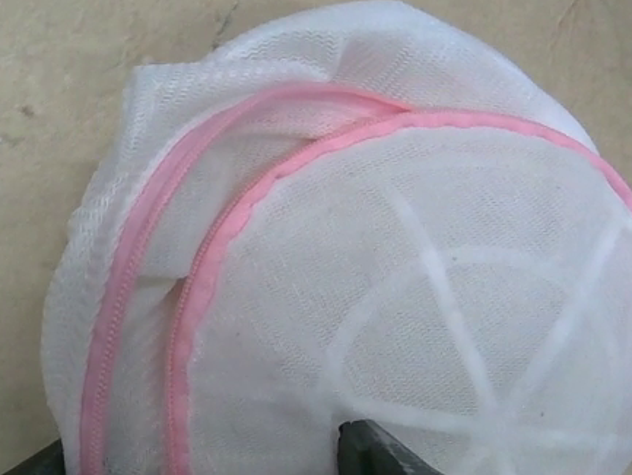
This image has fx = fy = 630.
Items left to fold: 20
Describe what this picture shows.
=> A white mesh item with pink trim, resembling a laundry bag, lies on a tan surface with dark gripper tips visible at the bottom edge.
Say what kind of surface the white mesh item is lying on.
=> A plain tan surface
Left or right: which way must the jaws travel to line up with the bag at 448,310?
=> It's right for the bag at 448,310.
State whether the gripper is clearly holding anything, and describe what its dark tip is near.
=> It isn't clearly holding anything, but its dark tip is over or against the white mesh fabric.
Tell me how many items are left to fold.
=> 20 items
